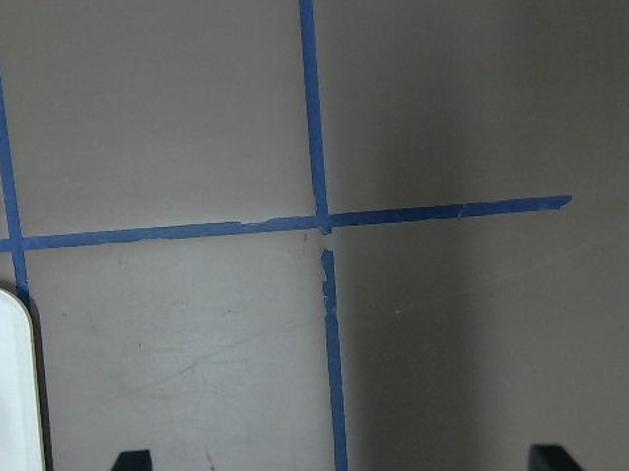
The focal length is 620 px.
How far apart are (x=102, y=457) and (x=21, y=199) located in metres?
0.215

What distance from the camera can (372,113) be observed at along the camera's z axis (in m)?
0.461

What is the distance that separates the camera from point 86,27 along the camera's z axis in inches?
17.89

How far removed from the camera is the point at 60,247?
0.472 meters

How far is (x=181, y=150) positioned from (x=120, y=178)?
52 millimetres

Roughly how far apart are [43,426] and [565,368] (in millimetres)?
415

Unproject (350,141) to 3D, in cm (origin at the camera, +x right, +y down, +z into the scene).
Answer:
(2.7, -7.1, 46.3)

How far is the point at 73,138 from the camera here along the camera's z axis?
18.23 inches

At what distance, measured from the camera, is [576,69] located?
0.458 metres

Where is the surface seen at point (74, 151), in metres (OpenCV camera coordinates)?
(-0.183, -0.064, 0.464)

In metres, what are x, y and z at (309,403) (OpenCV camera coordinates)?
(-0.004, 0.133, 0.484)

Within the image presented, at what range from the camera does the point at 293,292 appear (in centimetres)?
47.5

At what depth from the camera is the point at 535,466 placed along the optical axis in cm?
14.4

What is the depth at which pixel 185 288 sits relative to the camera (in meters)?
0.475

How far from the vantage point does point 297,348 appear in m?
0.480

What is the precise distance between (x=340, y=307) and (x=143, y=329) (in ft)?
0.509

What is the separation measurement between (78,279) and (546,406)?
377 millimetres

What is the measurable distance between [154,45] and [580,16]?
1.024 ft
